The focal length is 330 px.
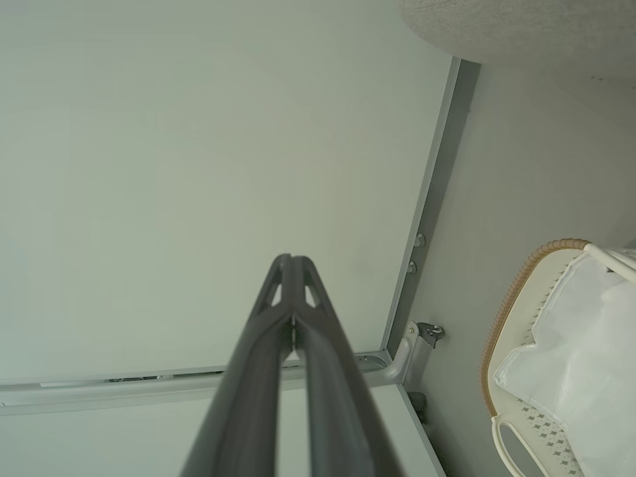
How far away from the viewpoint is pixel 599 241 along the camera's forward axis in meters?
0.478

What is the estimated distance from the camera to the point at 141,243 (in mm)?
708

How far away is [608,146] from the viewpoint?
460 mm

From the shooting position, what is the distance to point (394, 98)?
26.05 inches

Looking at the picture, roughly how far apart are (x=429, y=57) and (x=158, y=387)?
39.34 inches

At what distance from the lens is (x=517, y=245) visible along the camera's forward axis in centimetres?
61.9

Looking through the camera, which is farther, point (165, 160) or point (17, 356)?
point (17, 356)

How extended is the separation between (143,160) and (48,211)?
24.1 cm

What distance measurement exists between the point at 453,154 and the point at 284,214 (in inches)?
16.14

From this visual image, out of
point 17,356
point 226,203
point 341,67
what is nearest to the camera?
point 341,67

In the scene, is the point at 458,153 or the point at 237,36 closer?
the point at 237,36

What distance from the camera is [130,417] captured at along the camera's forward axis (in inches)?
29.73

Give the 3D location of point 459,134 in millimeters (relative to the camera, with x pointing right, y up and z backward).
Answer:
(312, 232, -755)

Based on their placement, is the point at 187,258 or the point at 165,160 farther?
the point at 187,258

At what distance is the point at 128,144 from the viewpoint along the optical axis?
60.4cm

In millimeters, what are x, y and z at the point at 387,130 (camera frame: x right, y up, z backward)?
(143, 225, -692)

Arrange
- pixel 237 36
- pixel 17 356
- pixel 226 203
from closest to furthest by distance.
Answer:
pixel 237 36 → pixel 226 203 → pixel 17 356

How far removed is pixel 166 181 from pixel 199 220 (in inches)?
4.41

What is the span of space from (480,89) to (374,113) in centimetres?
22.5

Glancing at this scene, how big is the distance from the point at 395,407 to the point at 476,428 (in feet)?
0.635

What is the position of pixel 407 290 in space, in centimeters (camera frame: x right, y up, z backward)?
(26.3, -15.5, -100.7)

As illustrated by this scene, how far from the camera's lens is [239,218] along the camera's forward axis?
0.730m

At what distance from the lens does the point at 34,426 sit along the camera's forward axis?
0.699 metres
